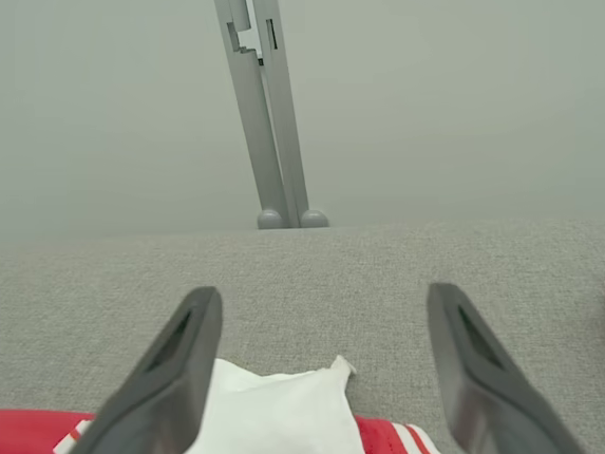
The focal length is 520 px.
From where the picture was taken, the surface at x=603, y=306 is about 30.8 centimetres away.
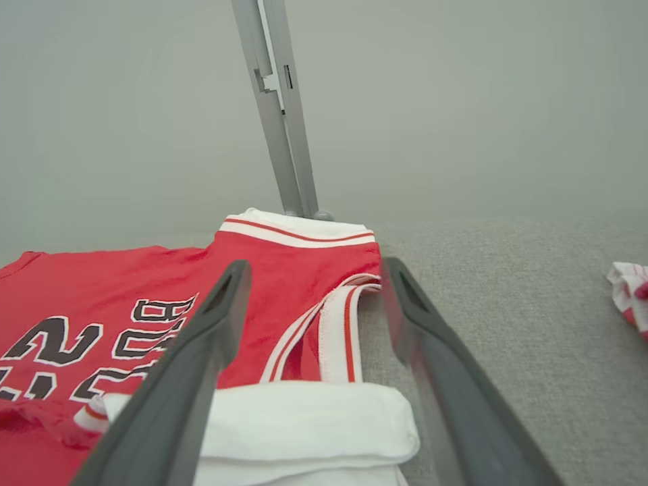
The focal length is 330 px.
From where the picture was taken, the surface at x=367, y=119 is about 55.1 centimetres away.
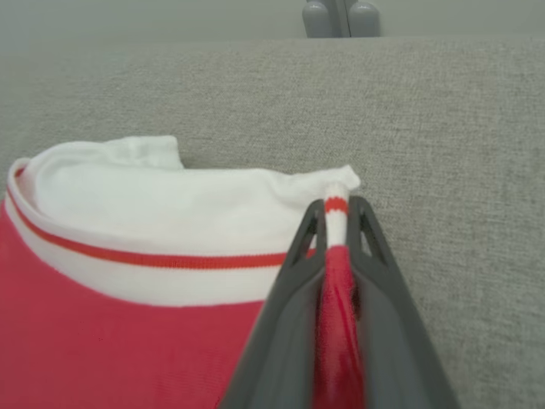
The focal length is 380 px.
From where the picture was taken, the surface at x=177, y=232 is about 13.5 centimetres away.
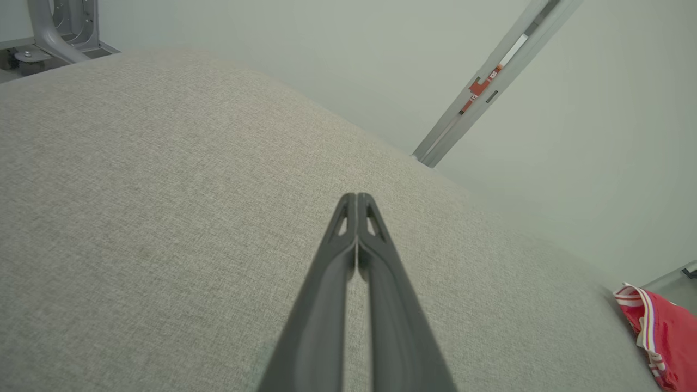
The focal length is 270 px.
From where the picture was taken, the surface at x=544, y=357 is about 25.9 centimetres away.
